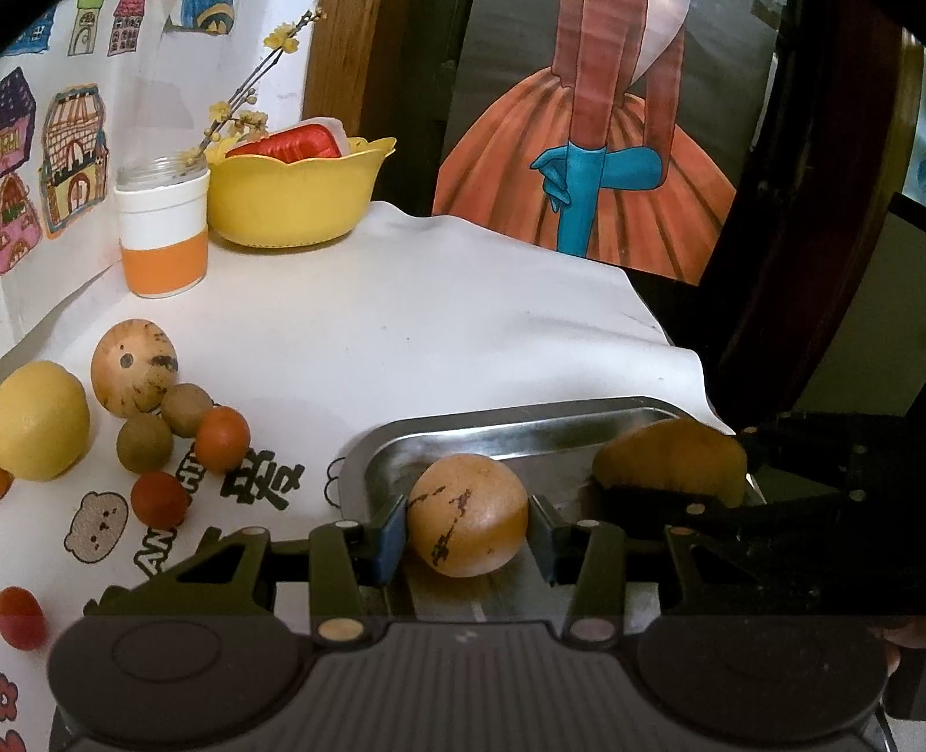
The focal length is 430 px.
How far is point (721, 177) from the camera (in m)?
0.680
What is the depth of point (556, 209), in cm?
73.8
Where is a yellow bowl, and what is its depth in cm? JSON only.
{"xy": [265, 202], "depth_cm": 30.8}
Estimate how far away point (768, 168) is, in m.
0.653
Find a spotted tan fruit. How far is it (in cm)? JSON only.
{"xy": [133, 367], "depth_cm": 16.5}
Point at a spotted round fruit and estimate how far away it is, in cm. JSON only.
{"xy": [467, 505], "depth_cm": 14.1}
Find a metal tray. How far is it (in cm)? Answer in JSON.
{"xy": [548, 445], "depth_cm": 22.3}
